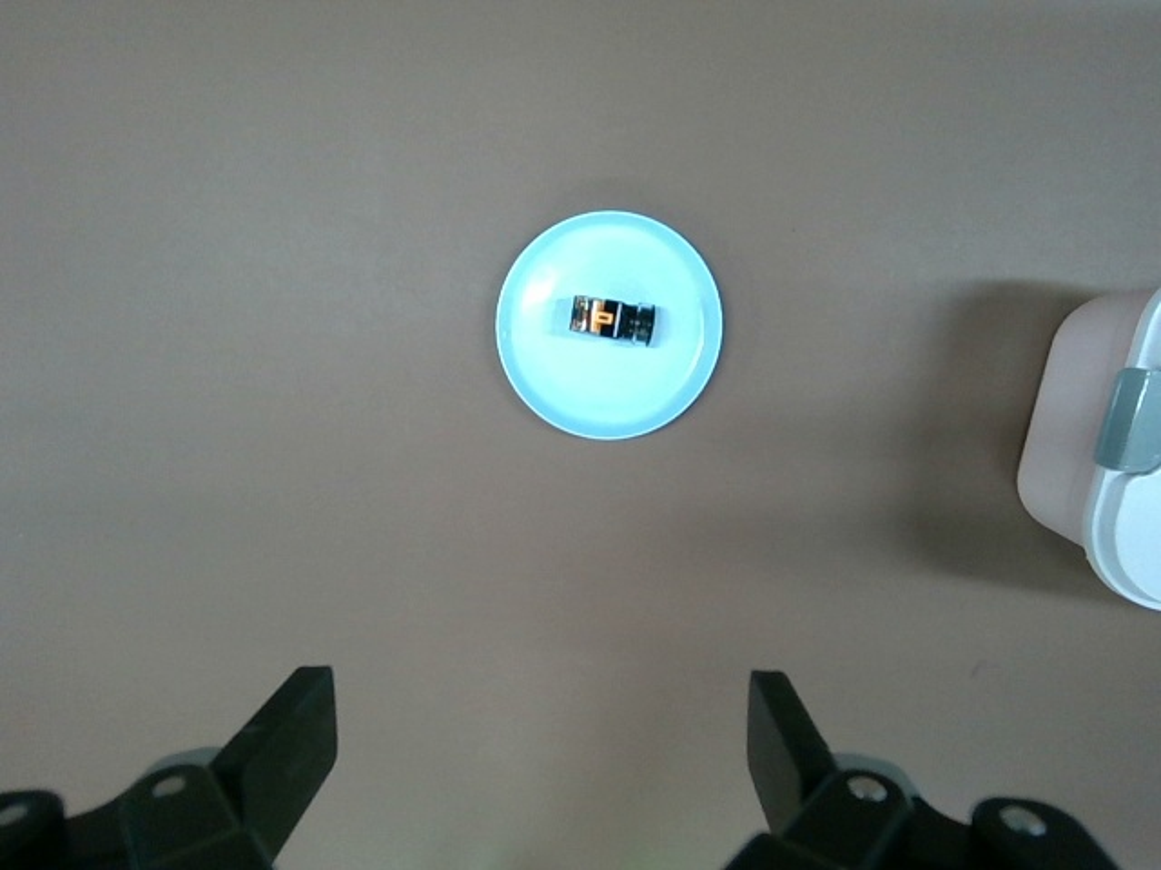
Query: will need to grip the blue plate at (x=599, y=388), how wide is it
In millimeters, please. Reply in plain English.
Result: From the image, the width of the blue plate at (x=599, y=388) is estimated at 184 mm.
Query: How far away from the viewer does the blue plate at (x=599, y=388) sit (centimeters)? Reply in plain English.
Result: Seen from the camera, the blue plate at (x=599, y=388) lies at a depth of 59.8 cm.
